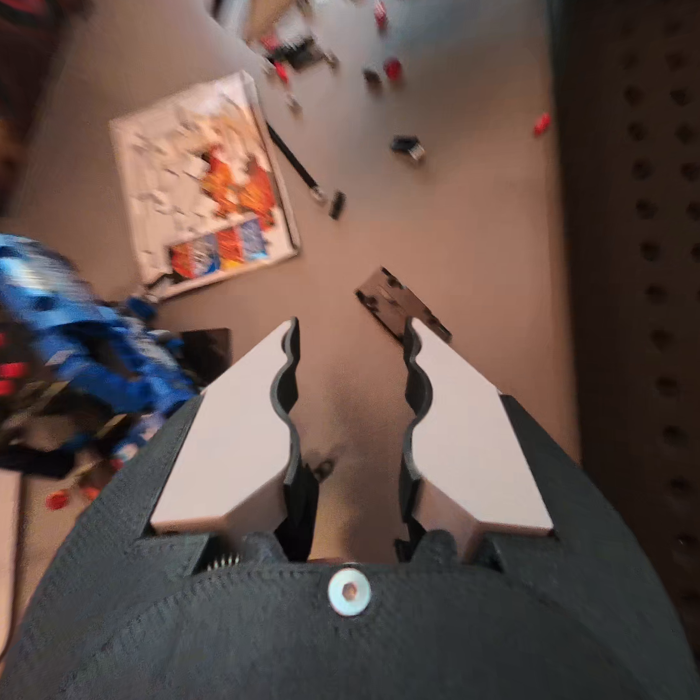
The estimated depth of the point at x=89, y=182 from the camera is 24.5 cm.
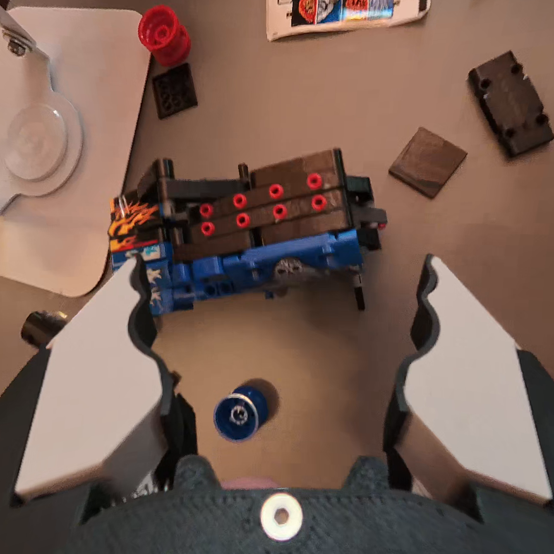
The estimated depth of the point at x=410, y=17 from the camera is 20.7 cm.
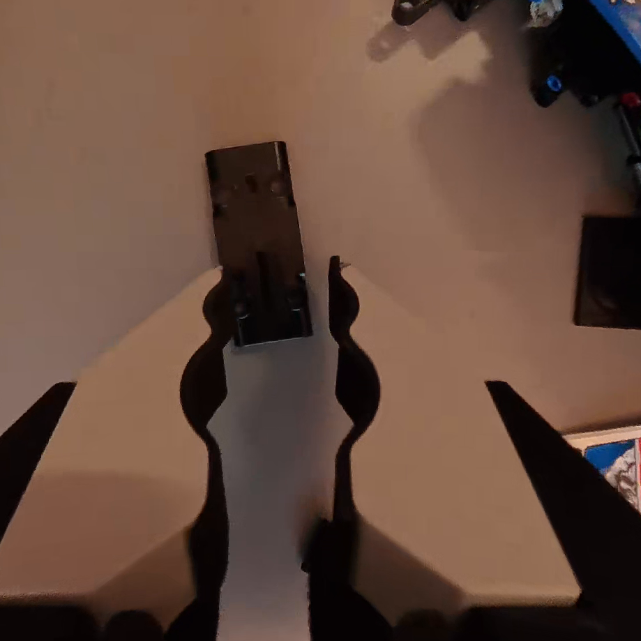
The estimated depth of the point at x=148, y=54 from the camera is 16.1 cm.
